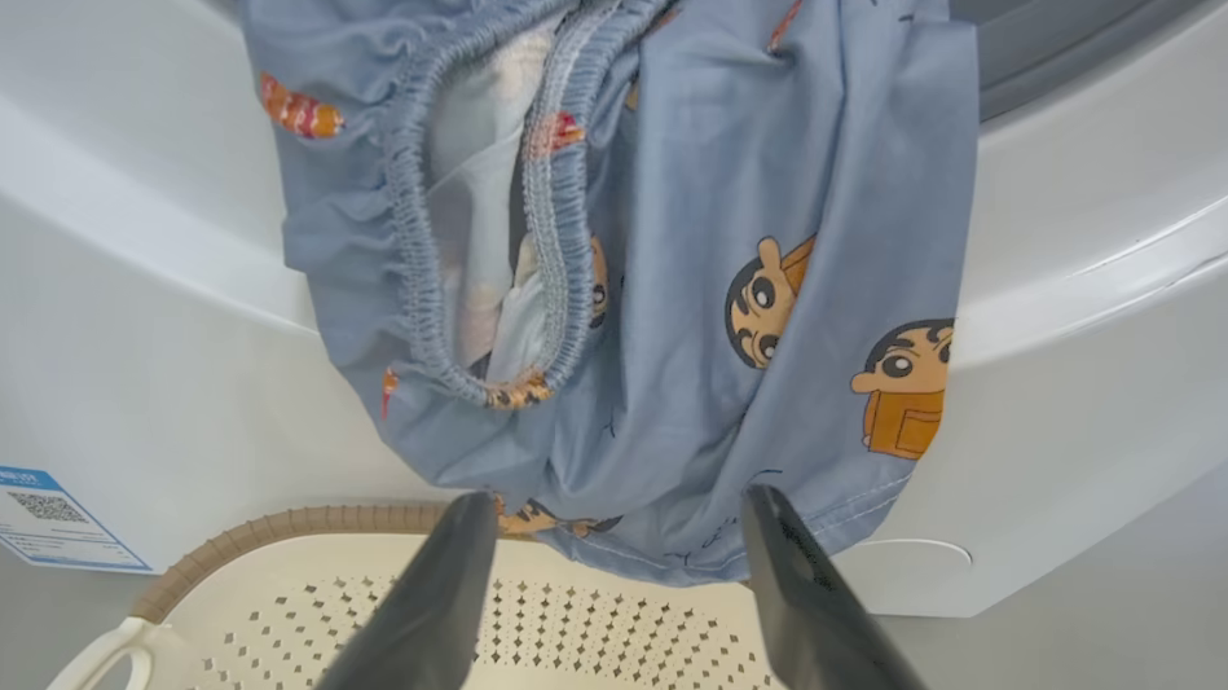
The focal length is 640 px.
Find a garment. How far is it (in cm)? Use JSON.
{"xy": [716, 205], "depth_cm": 16.7}
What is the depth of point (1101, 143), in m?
0.18
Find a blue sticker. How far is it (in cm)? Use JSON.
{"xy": [13, 499], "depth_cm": 28.3}
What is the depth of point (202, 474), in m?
0.27
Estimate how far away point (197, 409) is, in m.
0.23
